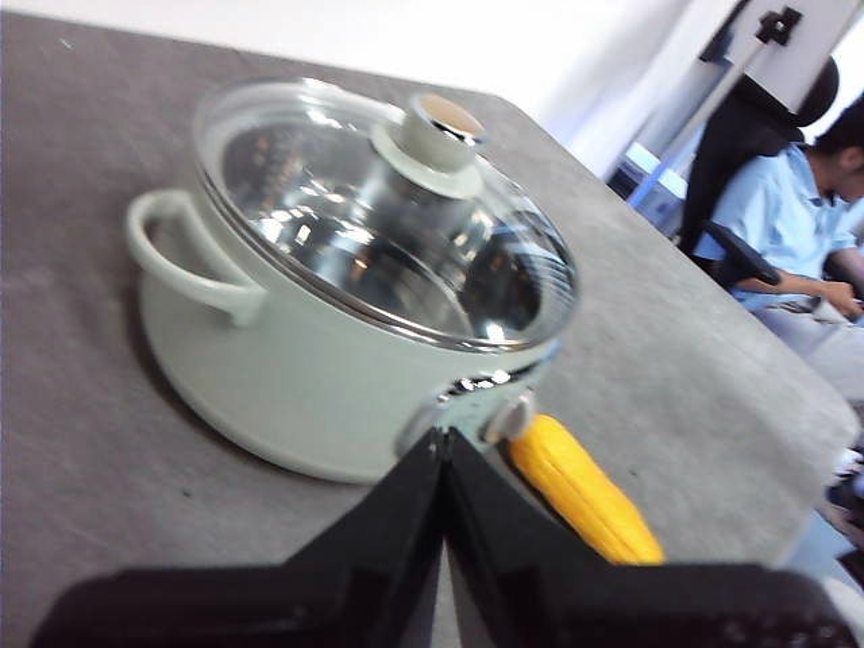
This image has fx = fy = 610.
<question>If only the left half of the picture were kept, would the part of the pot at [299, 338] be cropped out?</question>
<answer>No.</answer>
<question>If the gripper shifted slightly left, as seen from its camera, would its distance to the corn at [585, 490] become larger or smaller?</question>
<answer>Larger.</answer>
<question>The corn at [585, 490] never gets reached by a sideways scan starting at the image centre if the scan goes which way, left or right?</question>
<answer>Left.</answer>
